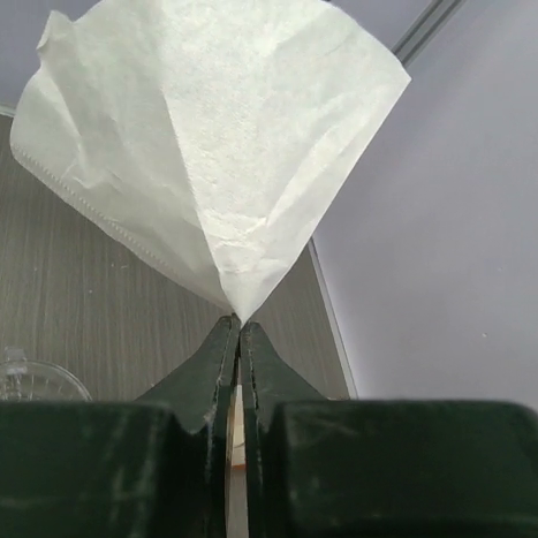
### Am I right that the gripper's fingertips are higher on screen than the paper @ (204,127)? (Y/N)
N

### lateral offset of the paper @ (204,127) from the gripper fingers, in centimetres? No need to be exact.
left 1

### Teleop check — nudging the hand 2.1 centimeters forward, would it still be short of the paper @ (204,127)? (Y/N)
Y

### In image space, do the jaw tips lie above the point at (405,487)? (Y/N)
Y

